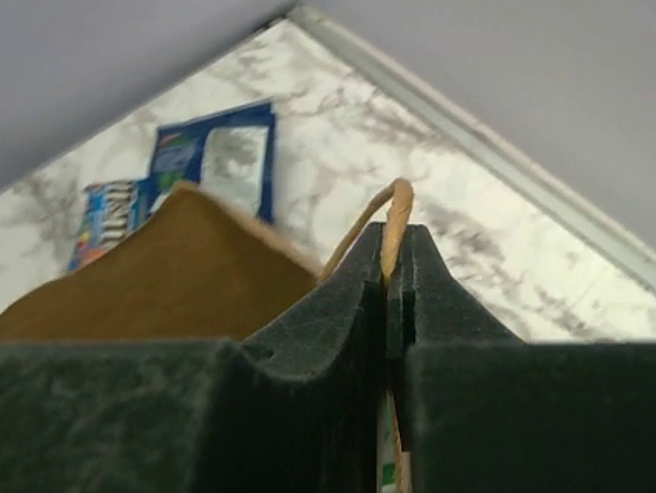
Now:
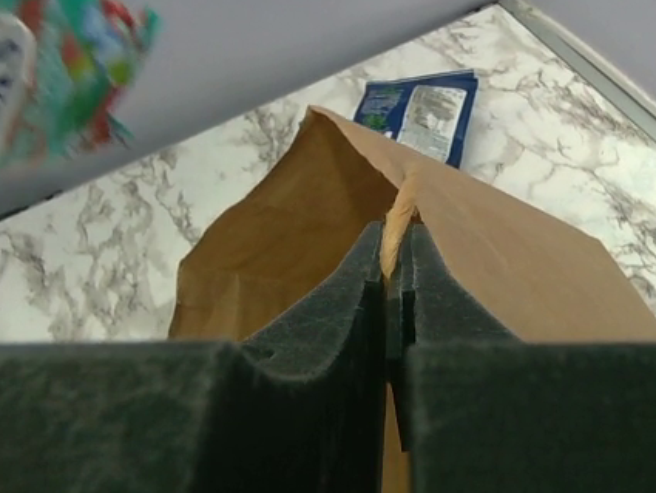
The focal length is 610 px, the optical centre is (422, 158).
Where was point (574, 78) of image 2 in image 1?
[375, 91]
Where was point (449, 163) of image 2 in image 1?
[261, 210]
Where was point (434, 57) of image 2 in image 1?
[227, 88]
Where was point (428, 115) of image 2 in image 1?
[229, 162]
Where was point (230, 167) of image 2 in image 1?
[5, 256]
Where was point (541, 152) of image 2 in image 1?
[353, 176]
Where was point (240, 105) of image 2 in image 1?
[2, 180]
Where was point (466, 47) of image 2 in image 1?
[260, 71]
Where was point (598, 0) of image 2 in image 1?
[385, 12]
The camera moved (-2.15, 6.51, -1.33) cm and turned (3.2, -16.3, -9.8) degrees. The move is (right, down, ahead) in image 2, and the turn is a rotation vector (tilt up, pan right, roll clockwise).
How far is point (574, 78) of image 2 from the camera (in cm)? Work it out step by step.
Match in image 1: (375, 91)
Lens distortion: small
Corrected for the turn = (375, 91) rotated by (-3.2, 16.3, 9.8) degrees = (559, 132)
Disparity in y = 132 - 78 = 54 px
Pixels from centre = 132 - 158 = -26 px
Depth = (focal length × move down - pixels from centre × move ahead) / disparity = (610 × 6.51 - (-26) × (-1.33)) / 54 = (3971.1 - 34.58) / 54 = 3936.52 / 54 = 72.9 cm
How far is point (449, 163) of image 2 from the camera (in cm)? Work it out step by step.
Match in image 1: (261, 210)
Lens distortion: small
Corrected for the turn = (261, 210) rotated by (-3.2, 16.3, 9.8) degrees = (428, 229)
Disparity in y = 229 - 163 = 66 px
Pixels from centre = 229 - 158 = 71 px
Depth = (focal length × move down - pixels from centre × move ahead) / disparity = (610 × 6.51 - 71 × (-1.33)) / 66 = (3971.1 - (-94.43)) / 66 = 4065.53 / 66 = 61.6 cm
